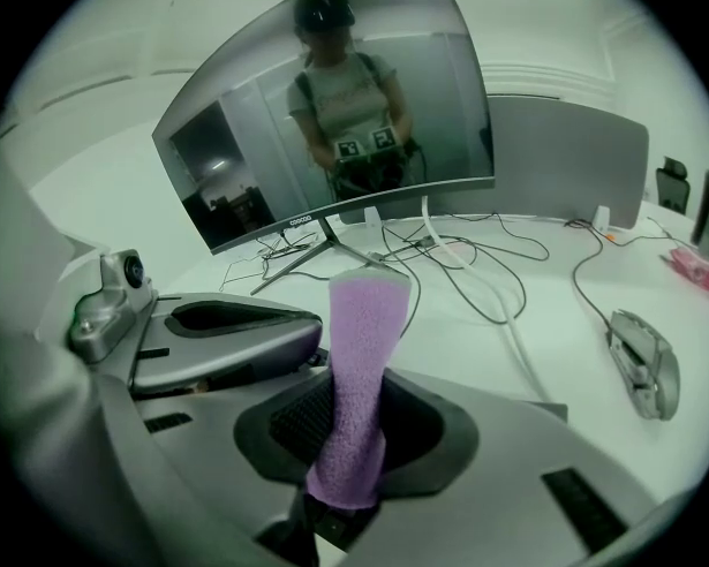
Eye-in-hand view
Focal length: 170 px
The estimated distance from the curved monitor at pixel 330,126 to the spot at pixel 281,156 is 9 cm.
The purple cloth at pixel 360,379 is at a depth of 9 cm.
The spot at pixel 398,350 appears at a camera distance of 17 cm.
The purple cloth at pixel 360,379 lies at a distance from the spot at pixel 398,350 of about 9 cm.
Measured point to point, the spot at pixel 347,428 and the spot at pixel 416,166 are 28 cm apart.
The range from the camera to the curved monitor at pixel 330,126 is 19 cm.
